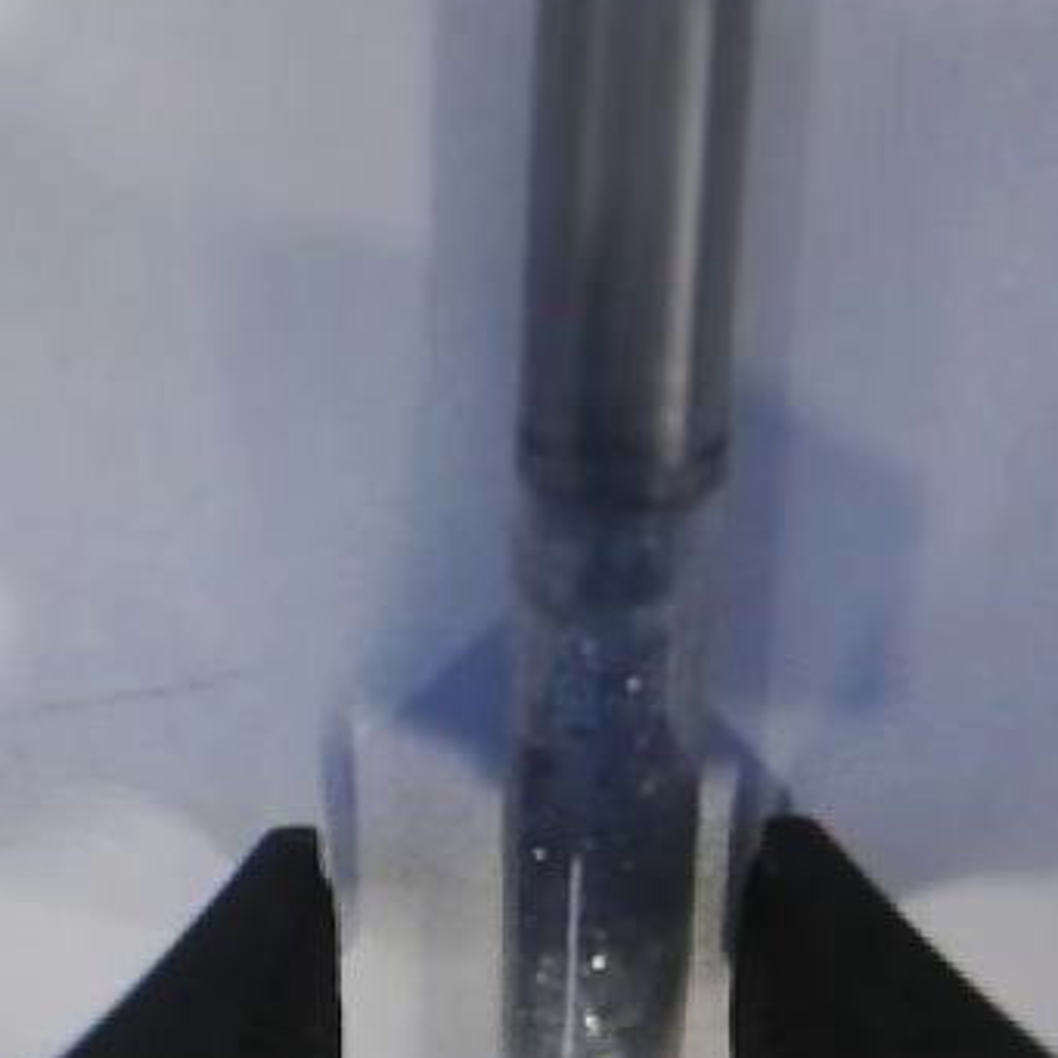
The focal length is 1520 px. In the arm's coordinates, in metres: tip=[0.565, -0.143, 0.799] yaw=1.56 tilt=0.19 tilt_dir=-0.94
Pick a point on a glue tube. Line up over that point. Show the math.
Glue tube: at (618, 792)
Going straight down, the gripper lands at: (529, 867)
Gap right in the image ≈ 0.008 m
Gap up in the image ≈ 0.012 m
Image right, in the arm's axes = (cos(yaw), sin(yaw)) = (cos(1.56), sin(1.56)) = (0.011, 1.000)
Image up, in the arm's axes = (-sin(yaw), cos(yaw)) = (-1.000, 0.011)
Move = gap right × image right + gap up × image up = 0.008 × (0.011, 1.000) + 0.012 × (-1.000, 0.011) = (-0.012, 0.008) m
Goal = tip + move = (0.565, -0.143) + (-0.012, 0.008) = (0.553, -0.135) m
Distance to move = √((-0.012)² + 0.008²) = 0.014 m
Lined up to begin with (within 0.02 m)? 0.014 < 0.02, so yes
